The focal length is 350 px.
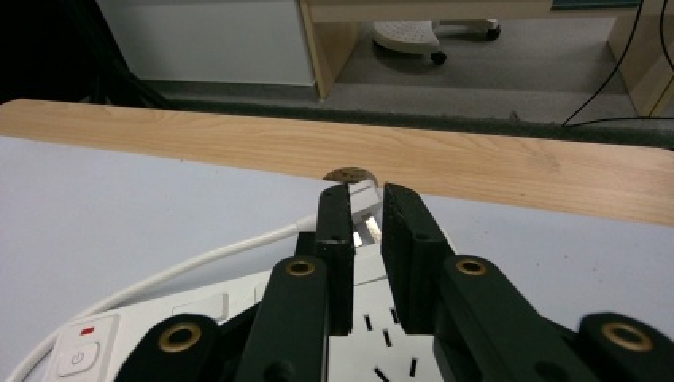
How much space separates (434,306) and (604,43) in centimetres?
198.0

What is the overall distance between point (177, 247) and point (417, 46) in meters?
1.584

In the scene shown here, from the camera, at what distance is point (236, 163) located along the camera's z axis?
33.1cm

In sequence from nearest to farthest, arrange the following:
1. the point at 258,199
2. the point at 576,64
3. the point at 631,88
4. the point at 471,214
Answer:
1. the point at 471,214
2. the point at 258,199
3. the point at 631,88
4. the point at 576,64

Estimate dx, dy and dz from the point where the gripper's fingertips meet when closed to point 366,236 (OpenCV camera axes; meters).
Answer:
(0.009, 0.021, 0.095)

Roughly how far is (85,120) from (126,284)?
31.4 centimetres

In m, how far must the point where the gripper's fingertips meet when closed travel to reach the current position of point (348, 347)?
0.075

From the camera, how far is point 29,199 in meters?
0.302

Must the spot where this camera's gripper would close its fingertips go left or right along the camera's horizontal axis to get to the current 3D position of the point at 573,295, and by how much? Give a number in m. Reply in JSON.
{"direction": "right", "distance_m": 0.114}

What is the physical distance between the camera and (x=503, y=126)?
123.5 cm

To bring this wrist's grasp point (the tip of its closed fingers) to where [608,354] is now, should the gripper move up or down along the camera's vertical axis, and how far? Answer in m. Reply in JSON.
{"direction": "down", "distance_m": 0.018}

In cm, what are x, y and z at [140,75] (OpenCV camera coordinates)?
(-96.2, -56.5, 168.8)

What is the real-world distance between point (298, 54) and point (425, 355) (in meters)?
1.417

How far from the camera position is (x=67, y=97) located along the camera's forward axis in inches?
46.66

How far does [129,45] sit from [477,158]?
5.839 ft

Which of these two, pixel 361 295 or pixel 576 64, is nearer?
pixel 361 295

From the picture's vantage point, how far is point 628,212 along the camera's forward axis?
9.09 inches

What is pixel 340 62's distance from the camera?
1650mm

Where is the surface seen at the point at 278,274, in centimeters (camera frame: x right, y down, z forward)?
(-1.1, 1.6, 6.8)

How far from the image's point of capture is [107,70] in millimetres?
1268

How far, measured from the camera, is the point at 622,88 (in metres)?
1.300

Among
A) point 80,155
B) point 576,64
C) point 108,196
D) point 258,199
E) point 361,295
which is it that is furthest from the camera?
point 576,64

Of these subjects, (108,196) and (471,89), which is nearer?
(108,196)

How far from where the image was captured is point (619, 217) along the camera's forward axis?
0.229m

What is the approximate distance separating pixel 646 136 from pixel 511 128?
16.01 inches

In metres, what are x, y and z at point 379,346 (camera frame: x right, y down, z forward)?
(0.019, 0.069, 0.152)

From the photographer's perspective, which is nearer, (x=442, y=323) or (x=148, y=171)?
(x=442, y=323)
